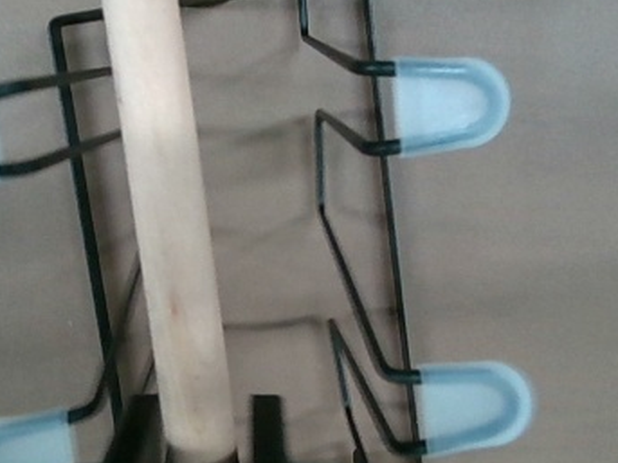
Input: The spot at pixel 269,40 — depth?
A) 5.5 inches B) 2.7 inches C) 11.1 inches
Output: C
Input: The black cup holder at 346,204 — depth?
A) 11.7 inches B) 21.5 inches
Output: A
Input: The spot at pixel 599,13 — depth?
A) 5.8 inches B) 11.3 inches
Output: B
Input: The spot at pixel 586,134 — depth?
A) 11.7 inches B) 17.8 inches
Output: A
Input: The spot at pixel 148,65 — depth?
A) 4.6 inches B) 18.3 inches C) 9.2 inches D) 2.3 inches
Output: A
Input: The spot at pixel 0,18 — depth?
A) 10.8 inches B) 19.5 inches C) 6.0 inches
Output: A
